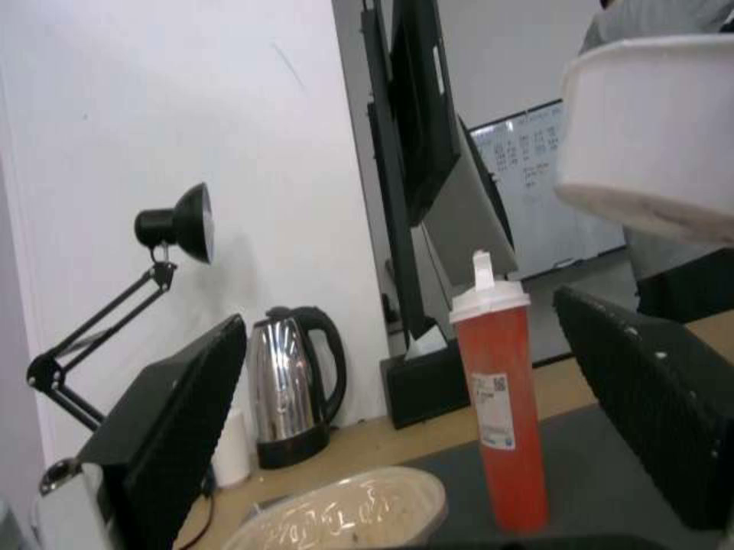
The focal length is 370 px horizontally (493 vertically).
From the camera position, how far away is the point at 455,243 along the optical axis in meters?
2.066

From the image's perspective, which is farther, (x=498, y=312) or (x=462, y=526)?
(x=462, y=526)

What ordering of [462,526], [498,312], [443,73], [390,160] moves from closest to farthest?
[498,312], [462,526], [443,73], [390,160]

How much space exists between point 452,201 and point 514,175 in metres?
1.174

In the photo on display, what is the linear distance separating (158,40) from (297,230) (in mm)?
499

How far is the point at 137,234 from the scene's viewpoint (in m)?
0.705

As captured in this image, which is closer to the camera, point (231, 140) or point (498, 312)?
point (498, 312)

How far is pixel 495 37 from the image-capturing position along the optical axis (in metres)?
3.019

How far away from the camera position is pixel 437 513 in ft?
1.052

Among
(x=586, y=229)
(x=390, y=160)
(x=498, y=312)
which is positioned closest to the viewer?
(x=498, y=312)

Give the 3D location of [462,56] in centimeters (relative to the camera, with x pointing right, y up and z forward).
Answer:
(77.4, 136.4, 303.0)

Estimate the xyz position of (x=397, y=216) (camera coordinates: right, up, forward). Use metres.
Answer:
(0.085, 0.131, 1.025)

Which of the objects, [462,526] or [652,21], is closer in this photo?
[462,526]

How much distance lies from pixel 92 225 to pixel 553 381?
1.108 m

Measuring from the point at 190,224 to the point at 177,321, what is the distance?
0.291 meters

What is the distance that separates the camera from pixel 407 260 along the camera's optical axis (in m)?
1.025

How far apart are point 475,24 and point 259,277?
287.9cm

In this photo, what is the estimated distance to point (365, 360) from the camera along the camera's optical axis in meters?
0.896

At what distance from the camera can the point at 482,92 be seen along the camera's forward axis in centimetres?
300.3

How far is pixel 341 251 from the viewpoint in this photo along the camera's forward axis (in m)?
0.899

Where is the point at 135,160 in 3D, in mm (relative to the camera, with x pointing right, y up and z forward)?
(-569, 222, 915)

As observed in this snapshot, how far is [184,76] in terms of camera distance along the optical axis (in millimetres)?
915

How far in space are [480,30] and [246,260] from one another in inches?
112.85
